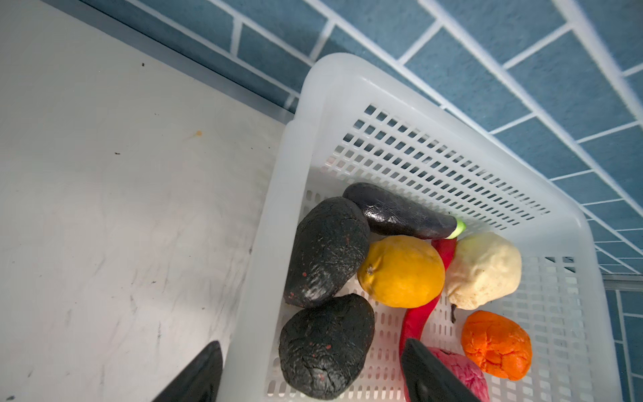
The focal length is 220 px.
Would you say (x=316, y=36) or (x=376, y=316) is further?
(x=376, y=316)

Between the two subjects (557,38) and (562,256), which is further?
(562,256)

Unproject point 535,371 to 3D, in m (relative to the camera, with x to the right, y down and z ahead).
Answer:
(0.252, 0.160, 0.253)

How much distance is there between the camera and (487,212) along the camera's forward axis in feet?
0.824

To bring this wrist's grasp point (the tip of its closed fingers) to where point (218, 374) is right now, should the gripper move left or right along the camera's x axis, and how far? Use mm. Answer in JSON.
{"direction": "left", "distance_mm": 35}

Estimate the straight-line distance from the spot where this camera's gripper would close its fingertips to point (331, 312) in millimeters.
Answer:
69

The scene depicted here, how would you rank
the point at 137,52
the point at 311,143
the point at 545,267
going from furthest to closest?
the point at 545,267 > the point at 137,52 > the point at 311,143

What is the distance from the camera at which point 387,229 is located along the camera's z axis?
219mm

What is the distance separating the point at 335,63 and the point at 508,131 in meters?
0.204

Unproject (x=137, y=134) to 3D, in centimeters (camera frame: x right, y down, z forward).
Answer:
(-13.9, -6.3, 17.9)

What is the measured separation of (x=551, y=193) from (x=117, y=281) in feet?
1.213

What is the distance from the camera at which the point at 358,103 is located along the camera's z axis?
0.153m

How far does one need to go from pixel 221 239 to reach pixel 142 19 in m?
0.188

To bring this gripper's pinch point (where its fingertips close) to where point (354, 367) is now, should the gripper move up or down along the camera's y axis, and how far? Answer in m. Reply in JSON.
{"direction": "down", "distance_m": 0.042}

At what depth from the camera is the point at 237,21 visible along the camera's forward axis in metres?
0.181

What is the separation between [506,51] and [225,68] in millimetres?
234

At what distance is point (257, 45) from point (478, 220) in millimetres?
292

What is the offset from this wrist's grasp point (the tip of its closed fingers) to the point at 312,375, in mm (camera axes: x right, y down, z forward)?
(1, 42, 50)

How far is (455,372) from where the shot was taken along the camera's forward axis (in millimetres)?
206

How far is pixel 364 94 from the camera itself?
148 millimetres

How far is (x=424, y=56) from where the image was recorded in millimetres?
176

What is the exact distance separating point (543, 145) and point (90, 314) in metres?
0.415

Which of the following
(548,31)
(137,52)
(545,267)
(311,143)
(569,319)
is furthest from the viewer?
(545,267)

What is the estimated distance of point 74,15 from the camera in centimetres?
18.1

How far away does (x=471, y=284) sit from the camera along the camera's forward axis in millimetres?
241

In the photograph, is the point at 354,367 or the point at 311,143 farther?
the point at 354,367

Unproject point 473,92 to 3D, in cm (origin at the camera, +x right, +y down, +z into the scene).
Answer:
(13.9, -10.3, 19.5)
